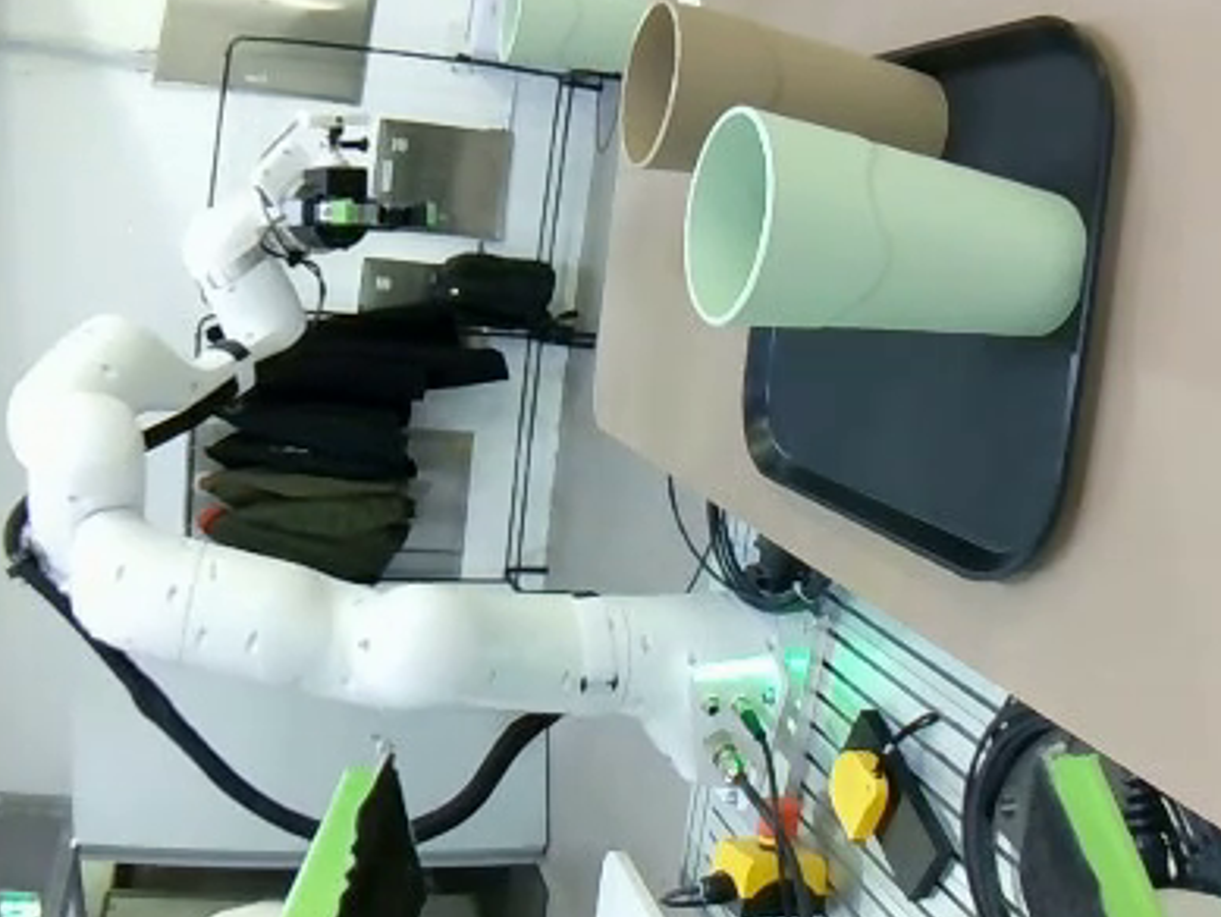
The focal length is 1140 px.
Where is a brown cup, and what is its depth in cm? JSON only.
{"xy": [701, 64], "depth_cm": 50.9}
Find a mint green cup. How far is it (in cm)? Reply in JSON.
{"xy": [820, 227], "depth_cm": 41.0}
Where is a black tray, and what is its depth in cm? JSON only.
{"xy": [924, 434], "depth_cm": 59.3}
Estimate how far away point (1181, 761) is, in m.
0.405
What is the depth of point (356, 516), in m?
3.889
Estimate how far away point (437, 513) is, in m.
4.283
